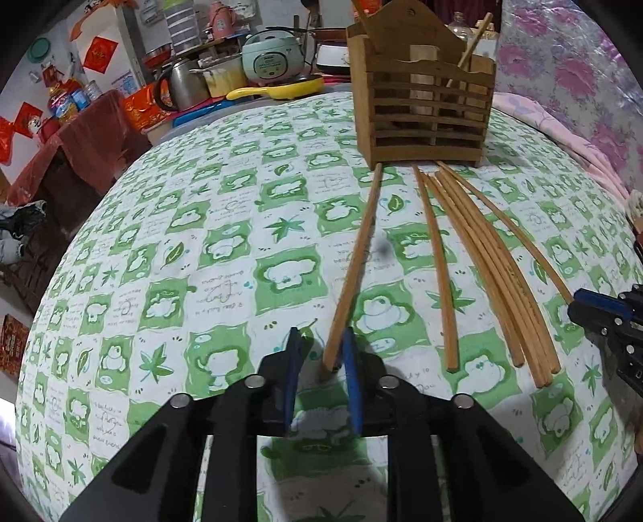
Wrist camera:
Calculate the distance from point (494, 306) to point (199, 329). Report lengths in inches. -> 7.3 inches
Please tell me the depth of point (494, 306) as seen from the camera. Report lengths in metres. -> 0.127 metres
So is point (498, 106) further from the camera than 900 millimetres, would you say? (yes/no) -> no
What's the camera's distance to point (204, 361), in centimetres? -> 12.4 centimetres
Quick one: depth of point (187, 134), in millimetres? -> 445 millimetres
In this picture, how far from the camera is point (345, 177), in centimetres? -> 22.2 centimetres
